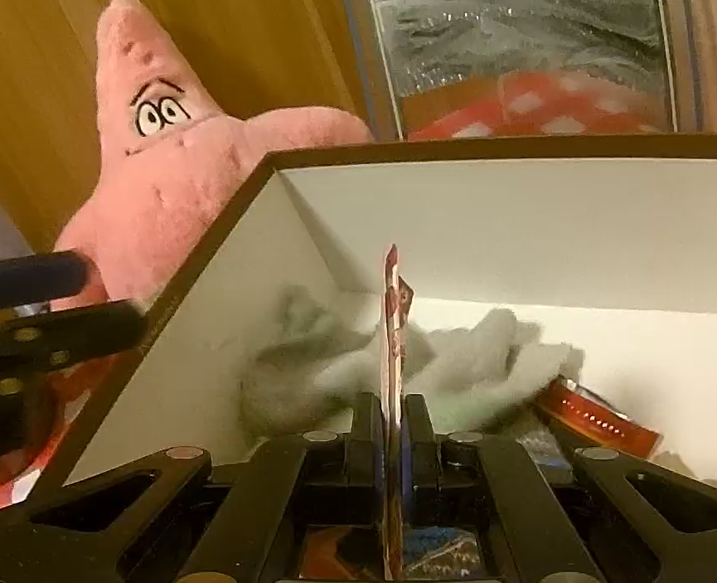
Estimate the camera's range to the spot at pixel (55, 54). Roughly 39.8 centimetres
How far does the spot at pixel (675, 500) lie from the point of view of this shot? Roughly 7.3 centimetres
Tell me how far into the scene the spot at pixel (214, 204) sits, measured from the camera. Roughly 34.4 centimetres
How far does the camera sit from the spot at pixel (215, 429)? Roughly 31.5 centimetres
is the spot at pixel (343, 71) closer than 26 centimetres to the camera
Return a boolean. False
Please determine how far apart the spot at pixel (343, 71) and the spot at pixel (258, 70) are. Roughly 7.1 centimetres
